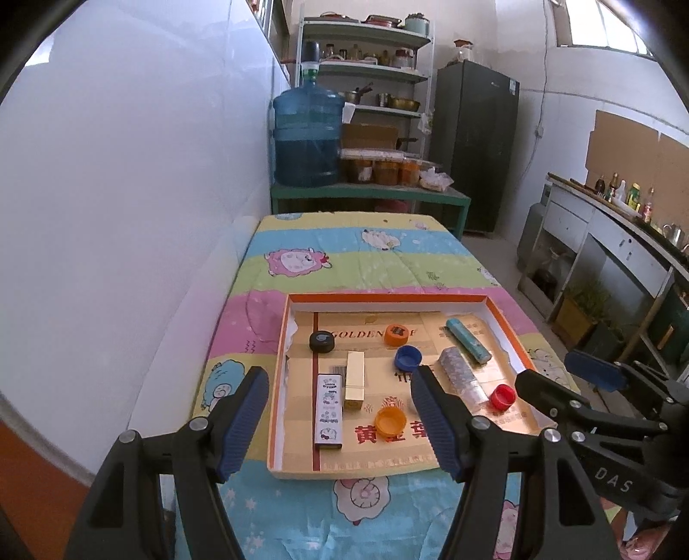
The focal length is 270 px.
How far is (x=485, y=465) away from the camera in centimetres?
5.5

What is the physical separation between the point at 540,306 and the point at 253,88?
167.0 cm

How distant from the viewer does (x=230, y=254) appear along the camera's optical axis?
1.415 ft

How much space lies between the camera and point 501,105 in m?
1.33

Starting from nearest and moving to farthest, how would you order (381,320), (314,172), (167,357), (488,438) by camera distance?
(488,438) < (167,357) < (381,320) < (314,172)

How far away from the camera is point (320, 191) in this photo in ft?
2.98

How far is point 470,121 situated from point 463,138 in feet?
0.51

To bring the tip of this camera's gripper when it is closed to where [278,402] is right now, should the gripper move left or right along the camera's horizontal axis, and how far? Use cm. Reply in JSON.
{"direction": "left", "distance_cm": 5.8}

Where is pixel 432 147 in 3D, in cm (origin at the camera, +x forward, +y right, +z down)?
(181.7, 75.8, -126.3)

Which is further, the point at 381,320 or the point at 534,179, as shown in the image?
the point at 534,179

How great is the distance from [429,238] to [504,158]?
1.83 metres

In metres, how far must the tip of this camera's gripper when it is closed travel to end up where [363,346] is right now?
0.19

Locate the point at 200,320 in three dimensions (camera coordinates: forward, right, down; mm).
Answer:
(298, -176, 24)

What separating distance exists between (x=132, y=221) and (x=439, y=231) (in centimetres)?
66.6

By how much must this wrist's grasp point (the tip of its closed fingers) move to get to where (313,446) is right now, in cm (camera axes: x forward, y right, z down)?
(8.5, -2.5, 9.8)

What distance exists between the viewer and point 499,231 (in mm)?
2084

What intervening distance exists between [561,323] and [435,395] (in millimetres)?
1474

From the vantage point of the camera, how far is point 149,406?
16.7 centimetres

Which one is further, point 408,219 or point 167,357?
point 408,219

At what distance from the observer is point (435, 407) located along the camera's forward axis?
3.45 inches

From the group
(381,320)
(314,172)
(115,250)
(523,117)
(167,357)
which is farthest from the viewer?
(523,117)

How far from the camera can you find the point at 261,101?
585 mm

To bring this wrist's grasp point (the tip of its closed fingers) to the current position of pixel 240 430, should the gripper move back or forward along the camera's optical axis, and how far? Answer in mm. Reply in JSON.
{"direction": "back", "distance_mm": 50}

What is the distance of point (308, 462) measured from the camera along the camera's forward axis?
0.667 feet

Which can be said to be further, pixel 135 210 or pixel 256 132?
pixel 256 132

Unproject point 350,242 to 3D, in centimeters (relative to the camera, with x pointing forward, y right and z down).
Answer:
(55.4, 2.1, -12.4)

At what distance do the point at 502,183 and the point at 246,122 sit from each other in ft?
7.03
